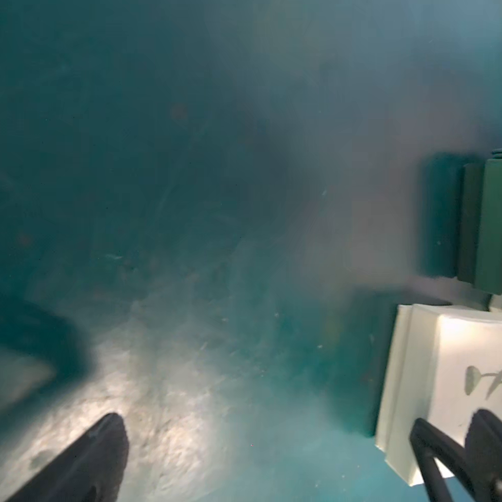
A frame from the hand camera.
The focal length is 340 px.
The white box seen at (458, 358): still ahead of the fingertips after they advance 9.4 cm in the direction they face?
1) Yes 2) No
2)
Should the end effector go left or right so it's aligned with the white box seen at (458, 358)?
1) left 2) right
2)
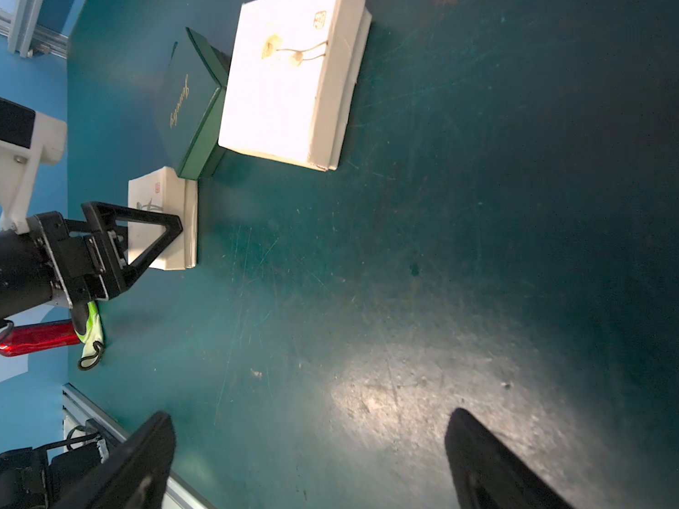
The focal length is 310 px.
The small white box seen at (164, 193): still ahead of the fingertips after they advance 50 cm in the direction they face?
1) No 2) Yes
1)
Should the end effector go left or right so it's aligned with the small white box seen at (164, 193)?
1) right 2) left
2)
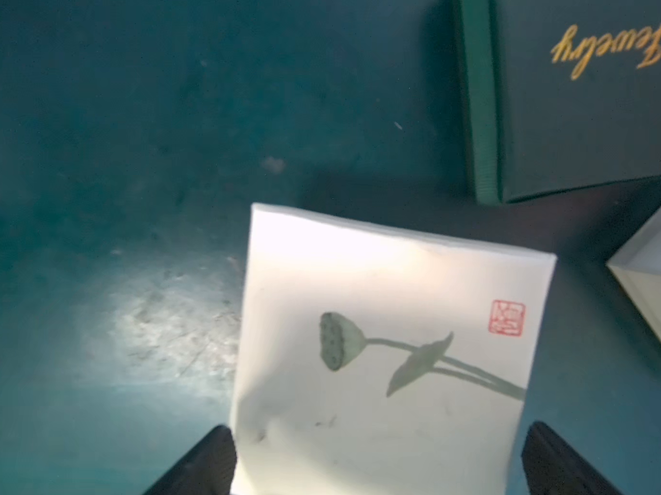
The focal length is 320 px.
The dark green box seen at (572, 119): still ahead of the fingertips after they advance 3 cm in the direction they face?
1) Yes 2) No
1)
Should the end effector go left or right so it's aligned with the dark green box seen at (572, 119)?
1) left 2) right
2)
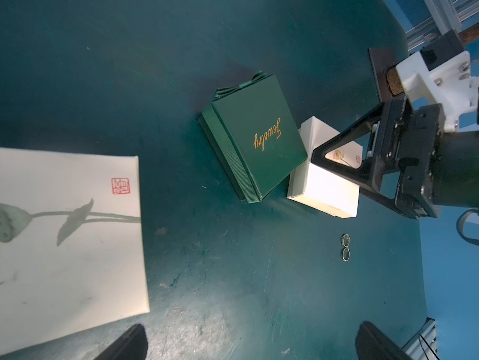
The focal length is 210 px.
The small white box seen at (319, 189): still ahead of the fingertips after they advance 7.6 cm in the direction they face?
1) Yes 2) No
1)
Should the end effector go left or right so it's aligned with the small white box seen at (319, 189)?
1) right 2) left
1)
